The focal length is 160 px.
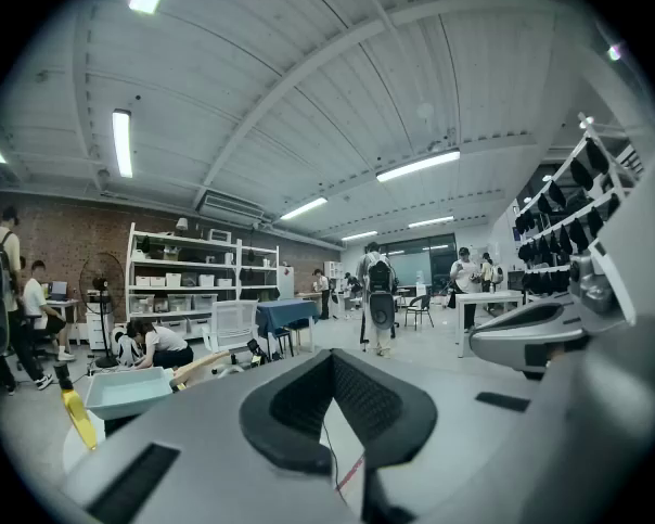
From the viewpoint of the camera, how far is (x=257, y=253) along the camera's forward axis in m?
3.619

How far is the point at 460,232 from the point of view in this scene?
4437mm

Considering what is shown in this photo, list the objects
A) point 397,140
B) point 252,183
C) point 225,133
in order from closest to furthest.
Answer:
point 225,133 → point 397,140 → point 252,183

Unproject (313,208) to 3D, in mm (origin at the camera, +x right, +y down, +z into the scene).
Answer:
(-321, -1266, 3799)

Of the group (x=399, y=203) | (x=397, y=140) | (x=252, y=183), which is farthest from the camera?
(x=399, y=203)

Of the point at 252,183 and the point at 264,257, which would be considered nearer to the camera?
the point at 252,183

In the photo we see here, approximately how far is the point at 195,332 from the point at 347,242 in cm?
515.5

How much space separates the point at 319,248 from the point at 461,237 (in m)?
4.822

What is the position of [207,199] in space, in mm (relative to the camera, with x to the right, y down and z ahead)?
(-2158, -1155, 2496)

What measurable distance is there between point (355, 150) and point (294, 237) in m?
3.068

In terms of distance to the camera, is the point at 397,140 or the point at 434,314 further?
the point at 434,314

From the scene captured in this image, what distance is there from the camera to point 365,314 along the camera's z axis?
2093mm

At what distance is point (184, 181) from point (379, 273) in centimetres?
317.1

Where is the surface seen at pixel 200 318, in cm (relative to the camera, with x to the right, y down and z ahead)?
(-228.4, 98.9, 240.9)

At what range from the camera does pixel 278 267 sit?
3.732 metres

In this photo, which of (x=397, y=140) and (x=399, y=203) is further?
(x=399, y=203)

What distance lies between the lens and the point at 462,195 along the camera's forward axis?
2922 millimetres

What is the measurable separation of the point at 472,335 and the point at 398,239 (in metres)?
3.913

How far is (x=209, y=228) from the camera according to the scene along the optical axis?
3.056 metres

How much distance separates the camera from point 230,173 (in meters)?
2.266

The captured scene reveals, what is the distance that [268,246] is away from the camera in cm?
417.1

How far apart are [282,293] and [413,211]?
12.575 ft

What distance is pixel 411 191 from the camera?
300.8 cm
